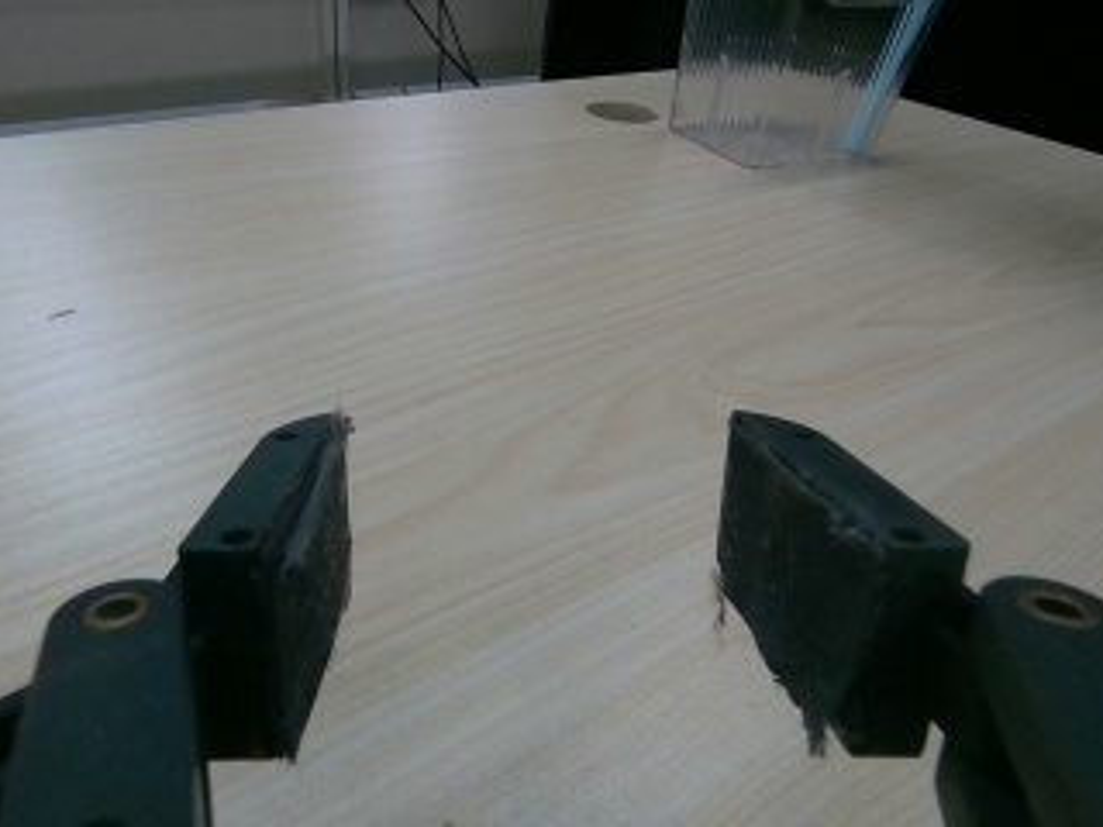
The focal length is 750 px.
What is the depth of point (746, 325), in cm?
27.5
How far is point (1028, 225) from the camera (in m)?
0.378
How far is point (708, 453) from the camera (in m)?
0.215
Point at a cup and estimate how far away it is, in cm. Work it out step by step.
Pixel: (791, 63)
Edge pixels: (677, 84), (901, 84)
Apparent span = 901 − 677 = 224 px
Real span ≈ 12.0 cm
Distance from the camera = focal length × real span ÷ apparent span = 750 × 12.0 ÷ 224 = 40.2 cm
